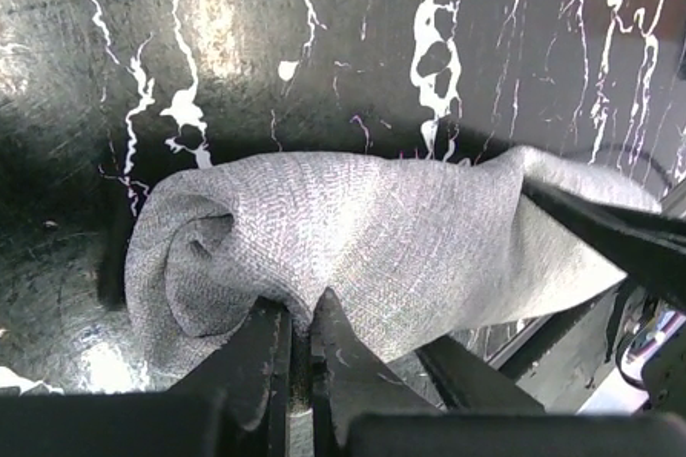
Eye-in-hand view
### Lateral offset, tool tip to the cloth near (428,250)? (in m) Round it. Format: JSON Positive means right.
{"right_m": 0.03}

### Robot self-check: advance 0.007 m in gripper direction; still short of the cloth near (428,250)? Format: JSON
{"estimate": true}

